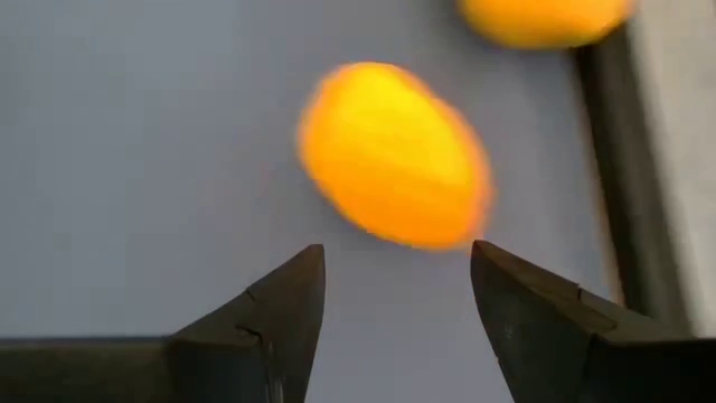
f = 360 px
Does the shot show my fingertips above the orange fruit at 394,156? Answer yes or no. No.
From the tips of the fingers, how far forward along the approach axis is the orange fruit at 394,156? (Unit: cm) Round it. It's 2 cm.
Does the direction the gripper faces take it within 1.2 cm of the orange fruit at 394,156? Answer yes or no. No.
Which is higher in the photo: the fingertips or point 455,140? Point 455,140 is higher in the photo.
